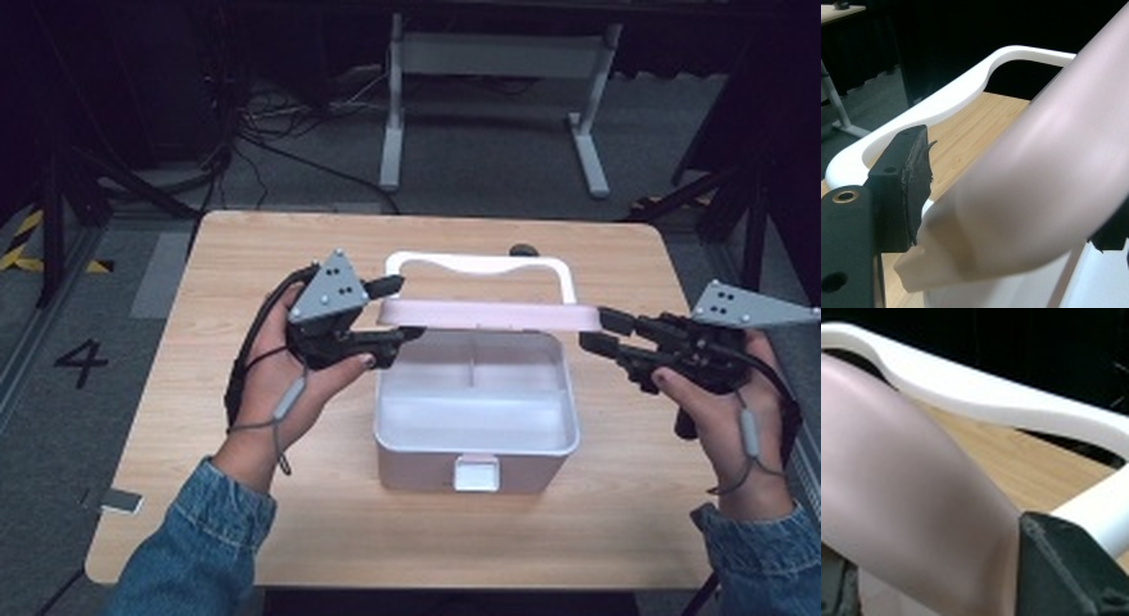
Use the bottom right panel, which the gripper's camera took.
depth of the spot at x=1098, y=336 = 178cm
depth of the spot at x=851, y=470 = 8cm
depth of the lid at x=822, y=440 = 8cm
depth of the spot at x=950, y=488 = 9cm
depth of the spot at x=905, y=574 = 8cm
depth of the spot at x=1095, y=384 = 185cm
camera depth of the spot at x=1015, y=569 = 10cm
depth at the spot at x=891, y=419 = 8cm
